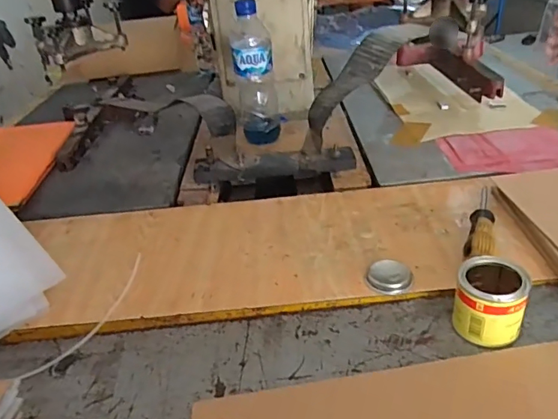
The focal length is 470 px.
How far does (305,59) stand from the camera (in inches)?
35.43

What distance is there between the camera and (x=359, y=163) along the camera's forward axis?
708mm

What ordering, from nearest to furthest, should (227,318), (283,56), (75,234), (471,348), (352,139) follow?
(471,348), (227,318), (75,234), (352,139), (283,56)

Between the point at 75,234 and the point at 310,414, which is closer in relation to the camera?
the point at 310,414

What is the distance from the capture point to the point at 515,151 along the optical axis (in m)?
0.700

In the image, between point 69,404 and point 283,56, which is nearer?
point 69,404

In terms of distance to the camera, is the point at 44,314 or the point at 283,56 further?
the point at 283,56

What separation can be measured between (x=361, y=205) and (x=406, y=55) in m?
0.473

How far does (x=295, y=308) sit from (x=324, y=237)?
0.382ft

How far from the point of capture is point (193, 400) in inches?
15.49

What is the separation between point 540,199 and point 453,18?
47.7 cm

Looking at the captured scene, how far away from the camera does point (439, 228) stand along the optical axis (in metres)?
0.550

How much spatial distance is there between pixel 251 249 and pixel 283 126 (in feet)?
1.248

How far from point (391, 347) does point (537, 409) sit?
0.119 m

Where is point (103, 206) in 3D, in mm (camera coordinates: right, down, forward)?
(-254, -4, 686)

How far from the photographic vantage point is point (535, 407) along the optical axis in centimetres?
34.5

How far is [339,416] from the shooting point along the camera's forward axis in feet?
1.185

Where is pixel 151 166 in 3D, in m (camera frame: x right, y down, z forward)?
(-0.207, -0.070, 0.775)

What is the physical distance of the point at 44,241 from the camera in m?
0.607

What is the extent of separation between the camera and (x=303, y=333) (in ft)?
1.452

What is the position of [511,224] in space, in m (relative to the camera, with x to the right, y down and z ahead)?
(0.266, 0.017, 0.537)

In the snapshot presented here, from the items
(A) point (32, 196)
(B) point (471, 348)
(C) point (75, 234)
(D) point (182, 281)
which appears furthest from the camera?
(A) point (32, 196)

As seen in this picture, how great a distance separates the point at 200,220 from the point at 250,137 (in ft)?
0.807
